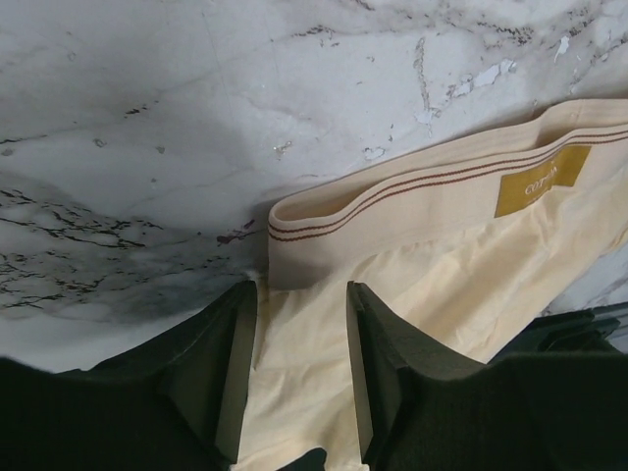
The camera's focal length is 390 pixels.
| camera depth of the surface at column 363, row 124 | 13.2 cm |
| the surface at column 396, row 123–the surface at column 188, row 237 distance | 8.3 cm |
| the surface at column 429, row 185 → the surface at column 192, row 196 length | 9.3 cm |
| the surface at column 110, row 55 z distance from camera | 8.7 cm |
